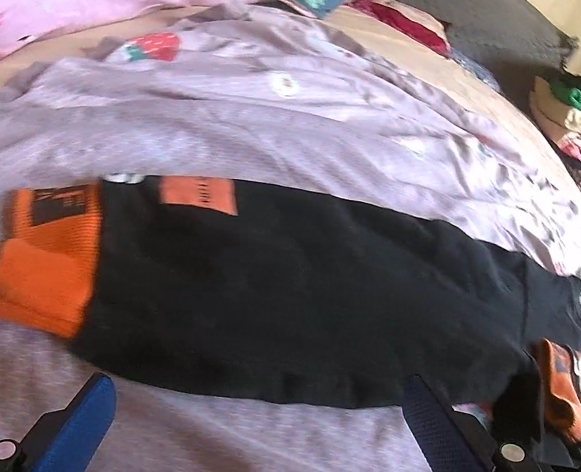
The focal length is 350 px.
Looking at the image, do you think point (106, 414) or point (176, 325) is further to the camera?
point (176, 325)

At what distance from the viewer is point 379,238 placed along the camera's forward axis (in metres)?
0.226

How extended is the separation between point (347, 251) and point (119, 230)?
0.416 feet

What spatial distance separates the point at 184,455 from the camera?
0.107 metres

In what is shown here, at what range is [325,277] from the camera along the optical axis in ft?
0.618

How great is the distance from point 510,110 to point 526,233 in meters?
1.193

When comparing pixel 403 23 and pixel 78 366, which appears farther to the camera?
pixel 403 23

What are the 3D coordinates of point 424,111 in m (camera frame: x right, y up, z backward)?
(0.199, 0.187, -0.474)

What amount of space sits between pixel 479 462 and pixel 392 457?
0.097 m

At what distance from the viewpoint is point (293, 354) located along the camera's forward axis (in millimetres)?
154

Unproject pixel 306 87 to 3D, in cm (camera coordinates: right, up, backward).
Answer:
(1.9, 15.6, -34.8)

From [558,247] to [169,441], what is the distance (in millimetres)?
560

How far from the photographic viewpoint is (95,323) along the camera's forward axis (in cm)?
12.5

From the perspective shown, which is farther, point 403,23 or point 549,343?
point 403,23

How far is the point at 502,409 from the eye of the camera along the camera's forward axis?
0.603 feet

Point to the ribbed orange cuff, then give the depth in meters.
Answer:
[46,260], 0.127 meters

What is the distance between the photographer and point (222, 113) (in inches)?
10.08

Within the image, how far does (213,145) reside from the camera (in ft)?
0.744
